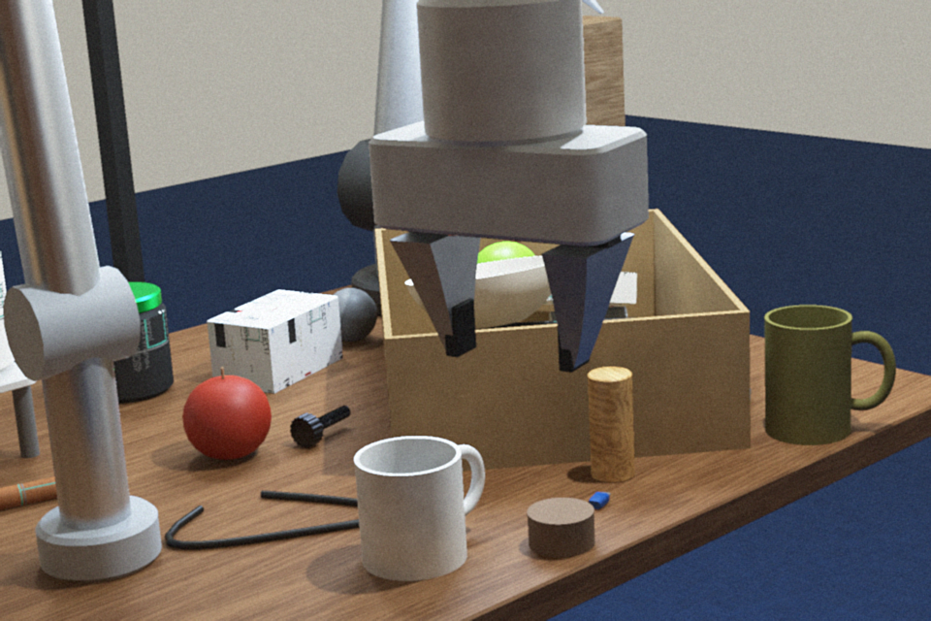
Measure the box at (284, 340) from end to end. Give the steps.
Real size ≈ 13.9 cm
Edges: (209, 348), (340, 335)
Apparent size = √((340 − 209)² + (348 − 335)²) = 132 px
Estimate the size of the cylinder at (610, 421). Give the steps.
Real size ≈ 9.3 cm
Edges: (609, 367), (613, 482)
Apparent size = √((613 − 609)² + (482 − 367)²) = 115 px
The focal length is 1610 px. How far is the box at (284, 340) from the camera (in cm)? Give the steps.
Distance from the camera = focal length × real size ÷ apparent size = 1610 × 13.9 ÷ 132 = 169.5 cm
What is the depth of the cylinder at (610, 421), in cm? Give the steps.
Distance from the camera = focal length × real size ÷ apparent size = 1610 × 9.3 ÷ 115 = 130.2 cm
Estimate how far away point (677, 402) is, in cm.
133.7
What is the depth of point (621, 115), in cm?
326.6
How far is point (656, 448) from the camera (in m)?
1.347
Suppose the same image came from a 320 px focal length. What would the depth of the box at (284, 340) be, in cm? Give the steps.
Distance from the camera = focal length × real size ÷ apparent size = 320 × 13.9 ÷ 132 = 33.7 cm
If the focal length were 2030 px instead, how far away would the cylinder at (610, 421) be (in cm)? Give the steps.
Distance from the camera = focal length × real size ÷ apparent size = 2030 × 9.3 ÷ 115 = 164.2 cm
